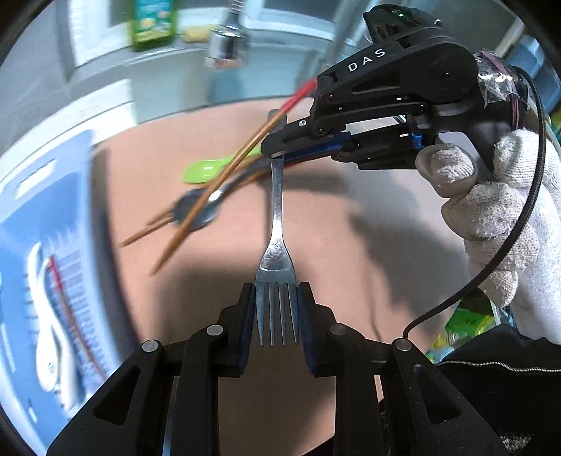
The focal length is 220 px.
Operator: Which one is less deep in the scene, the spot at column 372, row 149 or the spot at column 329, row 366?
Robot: the spot at column 329, row 366
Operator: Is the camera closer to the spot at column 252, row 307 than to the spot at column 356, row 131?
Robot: yes
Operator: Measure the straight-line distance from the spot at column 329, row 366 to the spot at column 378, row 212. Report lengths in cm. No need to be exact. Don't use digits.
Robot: twenty-four centimetres
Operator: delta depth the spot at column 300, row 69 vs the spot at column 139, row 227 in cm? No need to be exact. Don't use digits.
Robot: fourteen centimetres
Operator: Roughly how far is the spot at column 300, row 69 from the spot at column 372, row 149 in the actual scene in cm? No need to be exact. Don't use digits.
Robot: thirty-one centimetres
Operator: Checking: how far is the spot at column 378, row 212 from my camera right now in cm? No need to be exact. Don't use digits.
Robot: twenty-six centimetres
